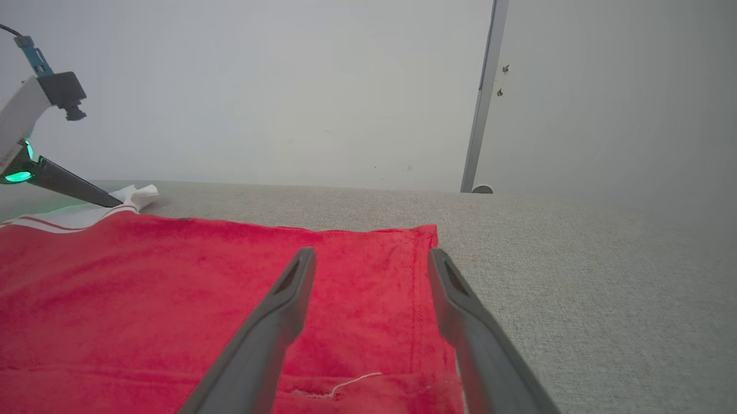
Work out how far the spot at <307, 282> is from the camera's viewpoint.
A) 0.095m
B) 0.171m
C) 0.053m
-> A) 0.095m
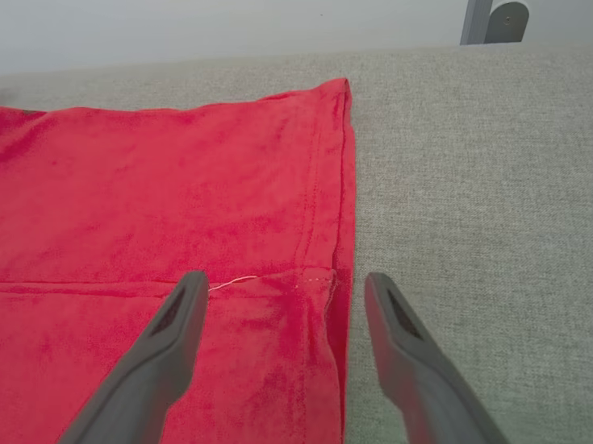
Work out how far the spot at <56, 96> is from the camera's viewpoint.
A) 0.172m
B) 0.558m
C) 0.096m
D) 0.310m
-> D) 0.310m
